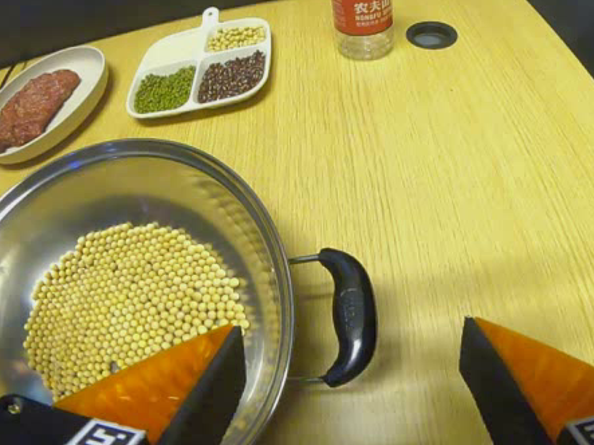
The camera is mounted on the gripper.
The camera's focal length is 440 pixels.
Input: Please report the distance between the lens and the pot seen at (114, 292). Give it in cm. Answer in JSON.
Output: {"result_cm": 30.8}
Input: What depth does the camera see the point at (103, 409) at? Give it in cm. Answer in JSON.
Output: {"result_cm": 9.6}
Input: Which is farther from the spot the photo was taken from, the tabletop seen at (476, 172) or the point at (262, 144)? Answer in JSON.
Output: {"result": "point at (262, 144)"}
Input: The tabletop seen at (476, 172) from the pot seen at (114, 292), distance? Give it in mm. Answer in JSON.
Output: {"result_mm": 293}
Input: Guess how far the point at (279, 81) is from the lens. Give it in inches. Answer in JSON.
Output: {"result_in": 16.0}
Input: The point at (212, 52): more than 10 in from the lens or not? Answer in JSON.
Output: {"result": true}
